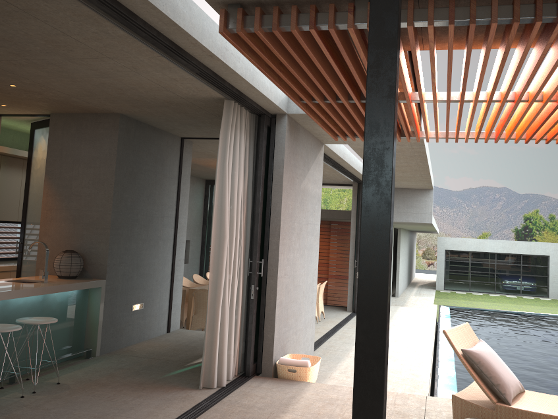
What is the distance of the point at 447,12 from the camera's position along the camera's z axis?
313 centimetres

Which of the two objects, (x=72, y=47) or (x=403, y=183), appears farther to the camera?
(x=403, y=183)

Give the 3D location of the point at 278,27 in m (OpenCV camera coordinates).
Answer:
(0.00, -1.07, 3.38)

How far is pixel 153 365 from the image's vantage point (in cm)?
681

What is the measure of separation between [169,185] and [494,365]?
529cm

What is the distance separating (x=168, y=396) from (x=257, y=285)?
154 cm

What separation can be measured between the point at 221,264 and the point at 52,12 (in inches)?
118

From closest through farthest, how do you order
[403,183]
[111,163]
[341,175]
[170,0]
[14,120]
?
[170,0]
[111,163]
[14,120]
[341,175]
[403,183]

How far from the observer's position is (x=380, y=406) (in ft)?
7.61

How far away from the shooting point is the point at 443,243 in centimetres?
3056

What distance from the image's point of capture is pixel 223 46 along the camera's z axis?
4705 millimetres

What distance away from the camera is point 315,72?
4.36 metres

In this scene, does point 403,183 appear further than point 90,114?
Yes

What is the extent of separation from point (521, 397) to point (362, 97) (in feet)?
9.85

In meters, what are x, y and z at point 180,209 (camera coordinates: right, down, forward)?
(-1.52, 0.00, 9.06)

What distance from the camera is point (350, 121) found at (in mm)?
6068

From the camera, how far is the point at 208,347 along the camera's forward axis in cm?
597

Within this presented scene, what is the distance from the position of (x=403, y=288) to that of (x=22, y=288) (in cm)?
2427

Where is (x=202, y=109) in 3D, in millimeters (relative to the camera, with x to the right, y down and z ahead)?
(-884, -1160, 6718)

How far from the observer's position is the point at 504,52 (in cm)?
348

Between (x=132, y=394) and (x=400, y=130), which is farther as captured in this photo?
(x=400, y=130)

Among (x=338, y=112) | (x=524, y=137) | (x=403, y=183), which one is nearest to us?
(x=338, y=112)

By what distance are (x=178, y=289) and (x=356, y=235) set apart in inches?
256
